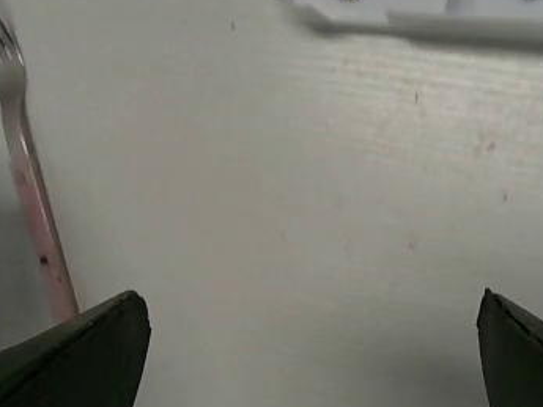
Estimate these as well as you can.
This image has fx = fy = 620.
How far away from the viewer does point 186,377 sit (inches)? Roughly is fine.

13 inches

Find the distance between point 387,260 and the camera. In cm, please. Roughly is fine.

29 centimetres

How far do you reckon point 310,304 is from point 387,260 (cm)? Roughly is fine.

4 centimetres

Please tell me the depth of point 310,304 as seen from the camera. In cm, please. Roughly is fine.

30 centimetres

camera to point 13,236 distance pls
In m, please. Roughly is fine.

0.37 metres

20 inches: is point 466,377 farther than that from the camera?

no

